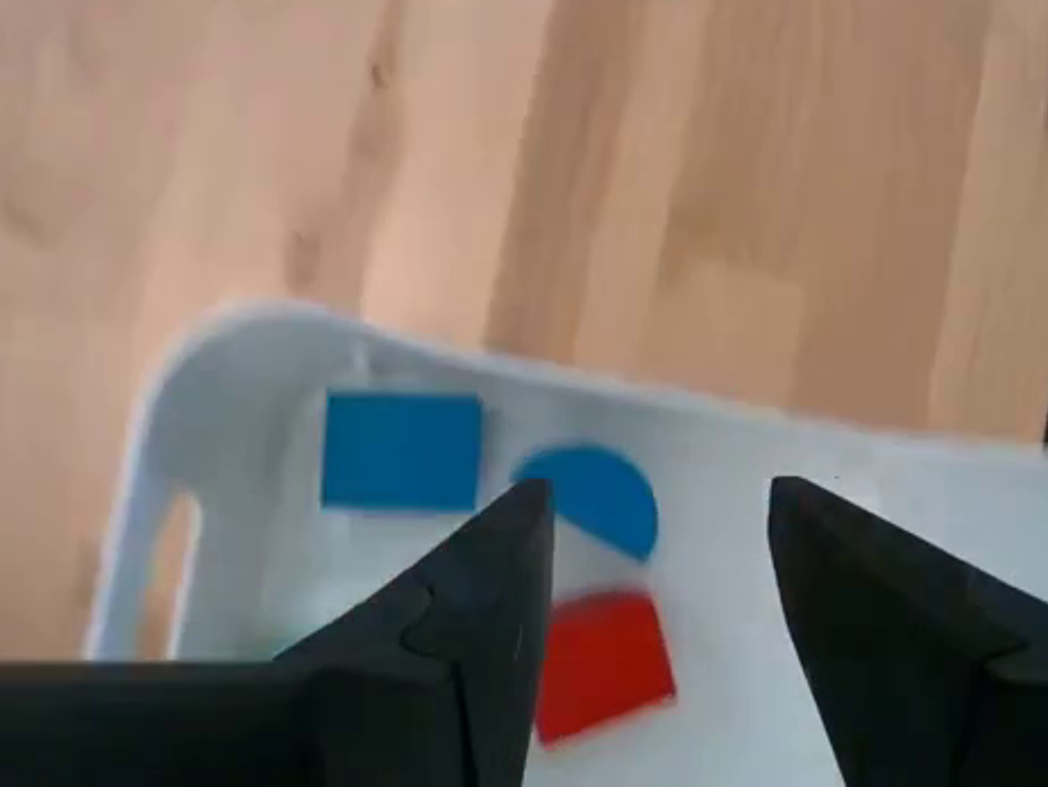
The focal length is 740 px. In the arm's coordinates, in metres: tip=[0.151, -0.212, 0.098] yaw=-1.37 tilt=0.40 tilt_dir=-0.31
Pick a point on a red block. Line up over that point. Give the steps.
Red block: at (604, 665)
Where the gripper would land: (547, 451)
Gap right in the image: about 0.014 m
Gap up in the image: about -0.057 m
Image right, in the arm's axes = (cos(yaw), sin(yaw)) = (cos(-1.37), sin(-1.37)) = (0.199, -0.980)
Image up, in the arm's axes = (-sin(yaw), cos(yaw)) = (0.980, 0.199)
Move = gap right * image right + gap up * image up = 0.014 * (0.199, -0.980) + (-0.057) * (0.980, 0.199) = (-0.053, -0.025) m
Goal = tip + move = (0.151, -0.212) + (-0.053, -0.025) = (0.098, -0.237) m
Distance to move = sqrt((-0.053)^2 + (-0.025)^2) = 0.059 m
Lined up before the move (within 0.02 m)? 0.059 >= 0.02, so no
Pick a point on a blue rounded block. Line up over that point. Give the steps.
Blue rounded block: at (599, 493)
Where the gripper would land: (547, 451)
Gap right in the image: about 0.016 m
Gap up in the image: about -0.012 m
Image right, in the arm's axes = (cos(yaw), sin(yaw)) = (cos(-1.37), sin(-1.37)) = (0.199, -0.980)
Image up, in the arm's axes = (-sin(yaw), cos(yaw)) = (0.980, 0.199)
Move = gap right * image right + gap up * image up = 0.016 * (0.199, -0.980) + (-0.012) * (0.980, 0.199) = (-0.009, -0.018) m
Goal = tip + move = (0.151, -0.212) + (-0.009, -0.018) = (0.142, -0.230) m
Distance to move = sqrt((-0.009)^2 + (-0.018)^2) = 0.02012 m
Lined up before the move (within 0.02 m)? 0.02012 >= 0.02, so no
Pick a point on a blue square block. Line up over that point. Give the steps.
Blue square block: at (402, 452)
Where the gripper would land: (547, 451)
Gap right in the image: about -0.040 m
Gap up in the image: about 0.002 m
Image right, in the arm's axes = (cos(yaw), sin(yaw)) = (cos(-1.37), sin(-1.37)) = (0.199, -0.980)
Image up, in the arm's axes = (-sin(yaw), cos(yaw)) = (0.980, 0.199)
Move = gap right * image right + gap up * image up = -0.040 * (0.199, -0.980) + 0.002 * (0.980, 0.199) = (-0.006, 0.040) m
Goal = tip + move = (0.151, -0.212) + (-0.006, 0.040) = (0.145, -0.172) m
Distance to move = sqrt((-0.006)^2 + 0.040^2) = 0.040 m
Lined up before the move (within 0.02 m)? 0.040 >= 0.02, so no
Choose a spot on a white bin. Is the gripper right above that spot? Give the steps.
White bin: at (264, 359)
Where the gripper would land: (547, 451)
Gap right in the image: about -0.066 m
Gap up in the image: about 0.025 m
Image right, in the arm's axes = (cos(yaw), sin(yaw)) = (cos(-1.37), sin(-1.37)) = (0.199, -0.980)
Image up, in the arm's axes = (-sin(yaw), cos(yaw)) = (0.980, 0.199)
Move = gap right * image right + gap up * image up = -0.066 * (0.199, -0.980) + 0.025 * (0.980, 0.199) = (0.011, 0.070) m
Goal = tip + move = (0.151, -0.212) + (0.011, 0.070) = (0.162, -0.142) m
Distance to move = sqrt(0.011^2 + 0.070^2) = 0.071 m
Lined up (within 0.02 m)? 0.071 >= 0.02, so no
